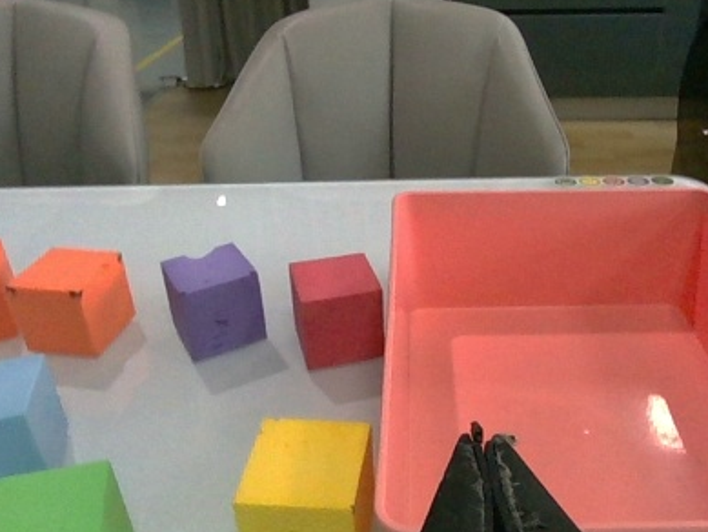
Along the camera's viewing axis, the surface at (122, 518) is 390 mm out.
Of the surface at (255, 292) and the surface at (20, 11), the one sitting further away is the surface at (20, 11).
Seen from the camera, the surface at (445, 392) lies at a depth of 515 mm.
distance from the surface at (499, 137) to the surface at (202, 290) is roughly 596 mm
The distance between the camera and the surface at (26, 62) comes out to 1053 mm.
